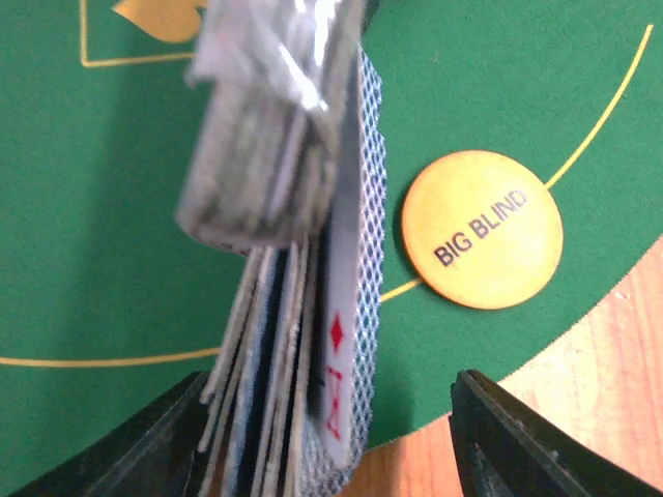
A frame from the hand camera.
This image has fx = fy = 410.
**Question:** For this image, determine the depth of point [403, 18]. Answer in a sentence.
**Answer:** The depth at point [403, 18] is 5.5 inches.

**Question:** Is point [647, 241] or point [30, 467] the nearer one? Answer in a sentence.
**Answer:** Checking point [647, 241] against point [30, 467], the one with less depth is point [30, 467].

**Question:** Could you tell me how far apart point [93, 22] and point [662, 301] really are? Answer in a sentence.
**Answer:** The actual distance between point [93, 22] and point [662, 301] is close to 8.0 inches.

